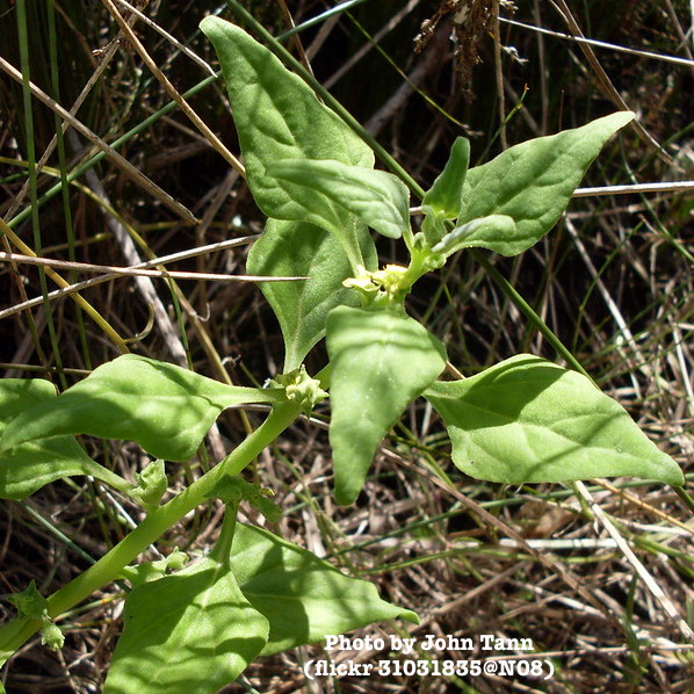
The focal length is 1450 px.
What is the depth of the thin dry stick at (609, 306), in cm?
54.1
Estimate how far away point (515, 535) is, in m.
0.446
